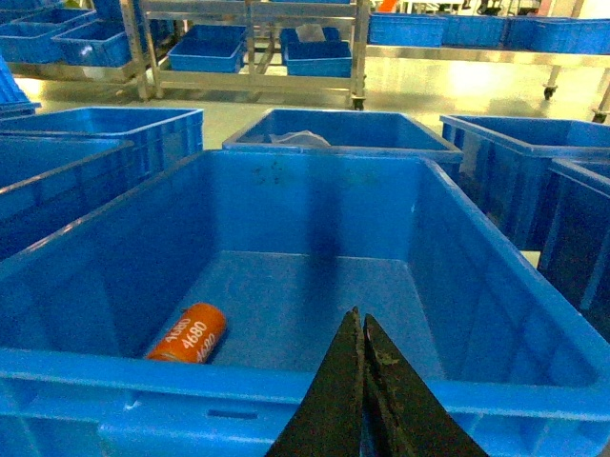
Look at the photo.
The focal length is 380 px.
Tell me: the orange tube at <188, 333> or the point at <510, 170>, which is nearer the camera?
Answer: orange tube at <188, 333>
